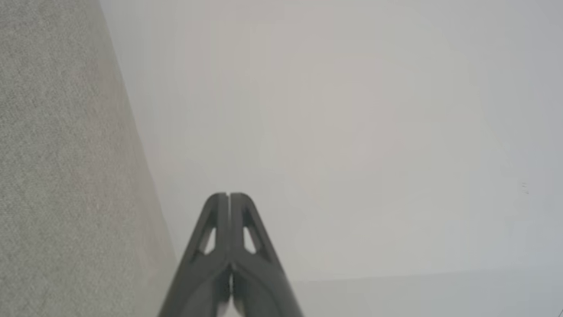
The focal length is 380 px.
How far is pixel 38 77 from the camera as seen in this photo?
0.22 meters

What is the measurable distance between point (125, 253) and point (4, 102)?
0.20 metres

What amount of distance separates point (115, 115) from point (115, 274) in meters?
0.15

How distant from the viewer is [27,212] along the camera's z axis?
0.20 metres

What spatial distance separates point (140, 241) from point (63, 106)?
0.19 m

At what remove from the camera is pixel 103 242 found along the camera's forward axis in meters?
0.30

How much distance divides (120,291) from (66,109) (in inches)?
6.62

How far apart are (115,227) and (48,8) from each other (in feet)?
0.62

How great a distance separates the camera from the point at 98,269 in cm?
28.3

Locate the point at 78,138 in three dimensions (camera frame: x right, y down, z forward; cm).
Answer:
(-15.4, -1.5, 26.9)

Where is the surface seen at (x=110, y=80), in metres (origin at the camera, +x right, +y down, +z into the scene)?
(-0.168, -0.076, 0.350)

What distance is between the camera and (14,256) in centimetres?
18.9

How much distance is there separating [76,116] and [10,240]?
0.368 ft

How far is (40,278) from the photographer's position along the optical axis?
0.21 m

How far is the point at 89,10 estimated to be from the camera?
0.31 m

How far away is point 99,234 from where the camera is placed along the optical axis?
0.954ft

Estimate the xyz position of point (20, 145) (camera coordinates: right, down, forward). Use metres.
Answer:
(-0.150, -0.007, 0.199)

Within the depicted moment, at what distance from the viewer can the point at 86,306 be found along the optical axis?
0.26 metres
